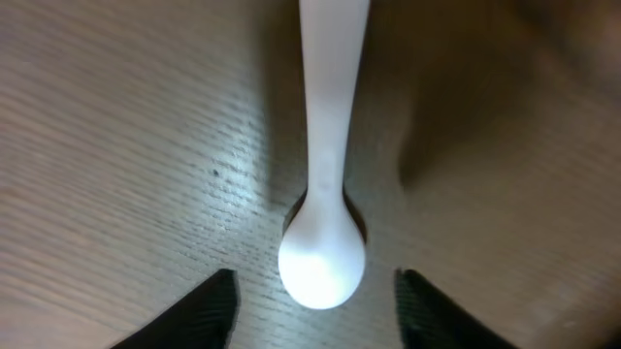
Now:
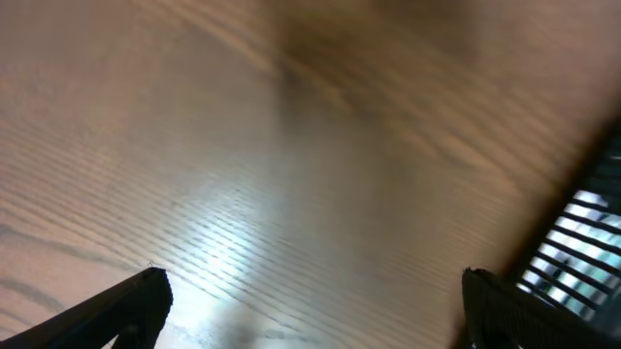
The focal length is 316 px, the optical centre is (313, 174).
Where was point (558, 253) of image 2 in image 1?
out of view
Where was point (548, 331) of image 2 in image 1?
on the gripper
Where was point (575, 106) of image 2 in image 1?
out of view
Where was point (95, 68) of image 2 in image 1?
out of view
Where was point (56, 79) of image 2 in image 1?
out of view
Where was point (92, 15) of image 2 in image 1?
out of view
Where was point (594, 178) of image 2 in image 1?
out of view
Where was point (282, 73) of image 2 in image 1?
out of view
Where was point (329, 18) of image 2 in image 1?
out of view
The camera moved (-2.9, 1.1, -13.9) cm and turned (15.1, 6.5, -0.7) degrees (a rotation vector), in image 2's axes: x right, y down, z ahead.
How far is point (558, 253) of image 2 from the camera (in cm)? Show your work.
Same point in image 1: out of view, so can't triangulate
Depth by eye ≈ 23.1 cm
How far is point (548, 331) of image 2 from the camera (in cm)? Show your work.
Same point in image 1: it moves with the camera, so can't triangulate
Depth by eye ≈ 6.2 cm
